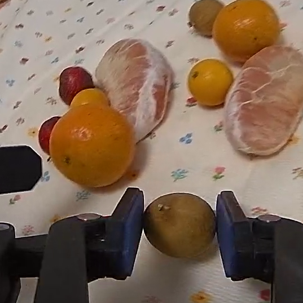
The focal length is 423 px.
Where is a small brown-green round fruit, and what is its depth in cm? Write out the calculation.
Location: (179, 226)
Edge pixels: (179, 192), (179, 259)
Size in pixels = 259 - 192 = 67 px
Actual size ≈ 2.2 cm
Depth = focal length × actual size / size in pixels = 423 × 2.2 / 67 = 13.9 cm
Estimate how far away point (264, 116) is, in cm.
19.8
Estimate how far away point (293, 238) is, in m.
0.088
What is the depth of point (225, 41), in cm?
24.6
